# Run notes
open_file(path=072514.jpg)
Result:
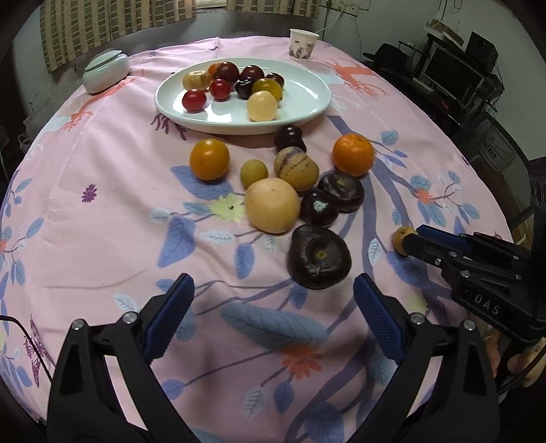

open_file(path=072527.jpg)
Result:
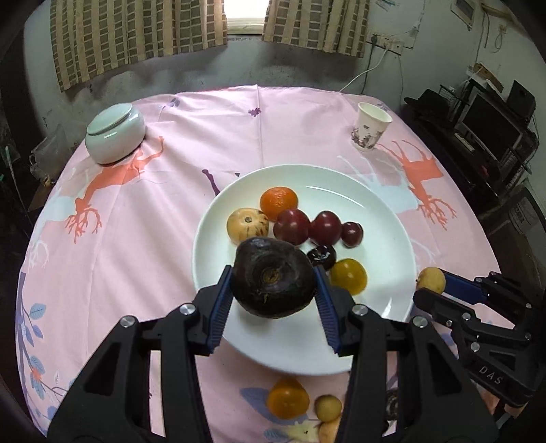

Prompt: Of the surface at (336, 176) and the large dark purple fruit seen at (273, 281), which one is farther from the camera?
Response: surface at (336, 176)

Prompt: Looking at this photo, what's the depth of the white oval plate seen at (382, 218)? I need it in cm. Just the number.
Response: 25.6

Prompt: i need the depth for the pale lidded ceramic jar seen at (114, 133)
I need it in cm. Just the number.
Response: 27.7

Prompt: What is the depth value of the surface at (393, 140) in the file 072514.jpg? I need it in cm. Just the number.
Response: 25.9

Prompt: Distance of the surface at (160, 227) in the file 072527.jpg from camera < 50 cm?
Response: yes

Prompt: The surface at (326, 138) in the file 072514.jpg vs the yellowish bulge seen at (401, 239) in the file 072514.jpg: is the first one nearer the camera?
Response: no

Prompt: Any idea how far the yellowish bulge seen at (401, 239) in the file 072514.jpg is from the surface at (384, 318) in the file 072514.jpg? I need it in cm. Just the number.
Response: 10.6

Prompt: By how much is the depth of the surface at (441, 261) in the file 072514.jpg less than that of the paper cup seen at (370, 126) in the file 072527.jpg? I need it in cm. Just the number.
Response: 21.5

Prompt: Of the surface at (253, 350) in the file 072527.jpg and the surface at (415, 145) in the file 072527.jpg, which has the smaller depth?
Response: surface at (253, 350) in the file 072527.jpg

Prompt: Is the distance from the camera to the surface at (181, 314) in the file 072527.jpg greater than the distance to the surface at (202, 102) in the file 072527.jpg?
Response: no

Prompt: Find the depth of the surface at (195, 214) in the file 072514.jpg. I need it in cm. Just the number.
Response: 16.6

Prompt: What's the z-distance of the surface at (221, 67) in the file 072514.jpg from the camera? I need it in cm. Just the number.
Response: 24.7

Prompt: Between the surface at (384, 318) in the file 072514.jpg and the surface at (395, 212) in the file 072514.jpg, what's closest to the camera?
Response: surface at (384, 318) in the file 072514.jpg

